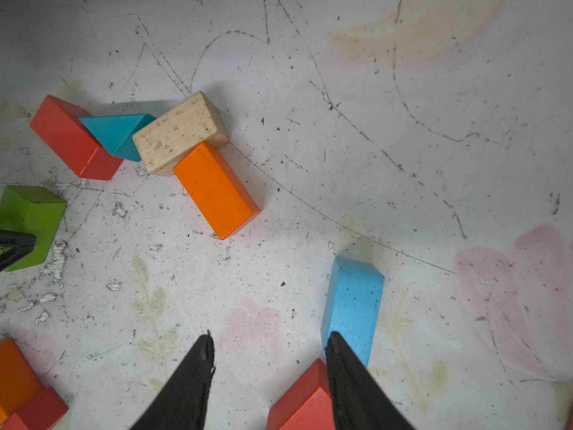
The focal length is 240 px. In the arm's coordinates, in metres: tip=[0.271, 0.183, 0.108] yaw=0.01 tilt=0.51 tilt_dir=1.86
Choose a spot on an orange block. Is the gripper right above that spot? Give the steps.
Orange block: at (223, 200)
Going straight down, the gripper lands at: (286, 284)
Offset right in the picture ≈ -0.041 m
Offset up in the picture ≈ 0.058 m
Picture right, in the arm's axes = (cos(yaw), sin(yaw)) = (cos(0.01), sin(0.01)) = (1.000, 0.010)
Picture up, in the arm's axes = (-sin(yaw), cos(yaw)) = (-0.010, 1.000)
Move = offset right × picture right + offset up × picture up = -0.041 × (1.000, 0.010) + 0.058 × (-0.010, 1.000) = (-0.042, 0.058) m
Target = tip + move = (0.271, 0.183) + (-0.042, 0.058) = (0.229, 0.241) m
Distance to move = √((-0.042)² + 0.058²) = 0.072 m
Lined up (within 0.02 m)? 0.072 ≥ 0.02, so no
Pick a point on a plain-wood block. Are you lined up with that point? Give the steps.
Plain-wood block: at (192, 124)
Going straight down, the gripper lands at: (286, 284)
Offset right in the picture ≈ -0.063 m
Offset up in the picture ≈ 0.108 m
Picture right, in the arm's axes = (cos(yaw), sin(yaw)) = (cos(0.01), sin(0.01)) = (1.000, 0.010)
Picture up, in the arm's axes = (-sin(yaw), cos(yaw)) = (-0.010, 1.000)
Move = offset right × picture right + offset up × picture up = -0.063 × (1.000, 0.010) + 0.108 × (-0.010, 1.000) = (-0.064, 0.107) m
Target = tip + move = (0.271, 0.183) + (-0.064, 0.107) = (0.207, 0.290) m
Distance to move = √((-0.064)² + 0.107²) = 0.125 m
Lined up (within 0.02 m)? 0.125 ≥ 0.02, so no
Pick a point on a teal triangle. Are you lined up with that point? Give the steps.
Teal triangle: at (113, 130)
Going straight down, the gripper lands at: (286, 284)
Offset right in the picture ≈ -0.124 m
Offset up in the picture ≈ 0.106 m
Picture right, in the arm's axes = (cos(yaw), sin(yaw)) = (cos(0.01), sin(0.01)) = (1.000, 0.010)
Picture up, in the arm's axes = (-sin(yaw), cos(yaw)) = (-0.010, 1.000)
Move = offset right × picture right + offset up × picture up = -0.124 × (1.000, 0.010) + 0.106 × (-0.010, 1.000) = (-0.125, 0.105) m
Target = tip + move = (0.271, 0.183) + (-0.125, 0.105) = (0.146, 0.288) m
Distance to move = √((-0.125)² + 0.105²) = 0.163 m
Lined up (within 0.02 m)? 0.163 ≥ 0.02, so no
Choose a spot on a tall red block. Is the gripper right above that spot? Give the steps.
Tall red block: at (56, 124)
Going straight down, the gripper lands at: (286, 284)
Offset right in the picture ≈ -0.174 m
Offset up in the picture ≈ 0.113 m
Picture right, in the arm's axes = (cos(yaw), sin(yaw)) = (cos(0.01), sin(0.01)) = (1.000, 0.010)
Picture up, in the arm's axes = (-sin(yaw), cos(yaw)) = (-0.010, 1.000)
Move = offset right × picture right + offset up × picture up = -0.174 × (1.000, 0.010) + 0.113 × (-0.010, 1.000) = (-0.175, 0.111) m
Target = tip + move = (0.271, 0.183) + (-0.175, 0.111) = (0.096, 0.294) m
Distance to move = √((-0.175)² + 0.111²) = 0.207 m
Lined up (within 0.02 m)? 0.207 ≥ 0.02, so no
